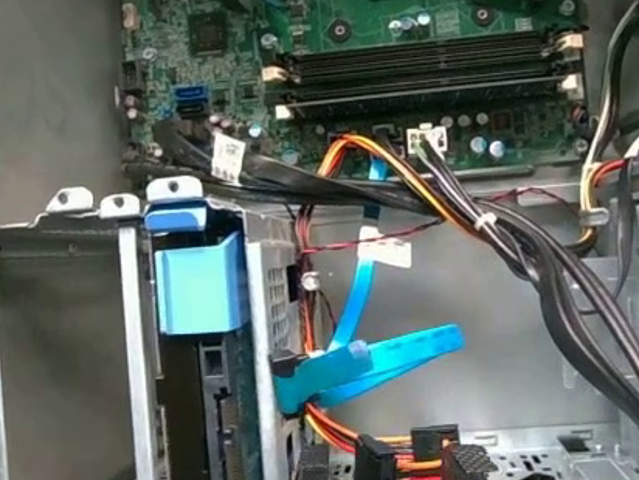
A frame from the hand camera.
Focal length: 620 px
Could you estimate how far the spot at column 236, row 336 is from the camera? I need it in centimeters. 20.0 cm
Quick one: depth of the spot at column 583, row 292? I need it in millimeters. 233 mm
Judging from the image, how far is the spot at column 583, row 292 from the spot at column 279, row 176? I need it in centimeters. 13.1 cm
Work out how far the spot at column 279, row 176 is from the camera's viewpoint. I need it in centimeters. 26.3 cm
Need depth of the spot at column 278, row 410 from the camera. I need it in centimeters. 20.7 cm
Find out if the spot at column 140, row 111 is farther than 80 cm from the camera No
